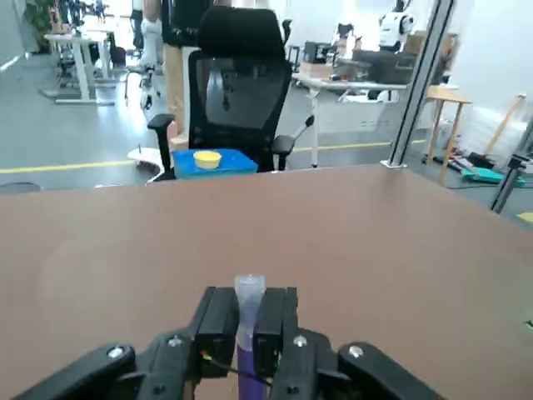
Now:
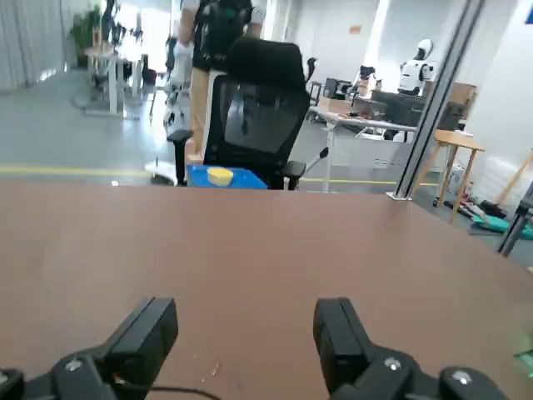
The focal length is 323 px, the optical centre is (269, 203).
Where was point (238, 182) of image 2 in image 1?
[227, 163]
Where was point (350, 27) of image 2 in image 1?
out of view
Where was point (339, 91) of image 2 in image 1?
[319, 54]
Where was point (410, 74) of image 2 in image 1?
[390, 28]
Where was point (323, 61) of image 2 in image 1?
[298, 22]
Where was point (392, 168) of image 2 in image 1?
[380, 130]
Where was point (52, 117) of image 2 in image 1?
[21, 110]
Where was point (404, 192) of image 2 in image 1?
[398, 160]
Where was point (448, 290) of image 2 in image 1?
[453, 260]
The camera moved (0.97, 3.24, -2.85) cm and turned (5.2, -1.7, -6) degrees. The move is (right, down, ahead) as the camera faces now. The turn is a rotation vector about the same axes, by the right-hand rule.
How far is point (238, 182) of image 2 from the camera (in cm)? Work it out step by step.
Same point in image 1: (227, 163)
Lens distortion: small
With the camera's turn undone = (227, 163) rotated by (-5.2, 1.7, 6) degrees = (240, 189)
Disparity in y = 189 − 182 = 7 px, too small to triangulate
Depth ≈ 144.3 cm
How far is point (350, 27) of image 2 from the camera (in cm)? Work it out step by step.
Same point in image 1: out of view, so can't triangulate
Depth ≈ 478.4 cm
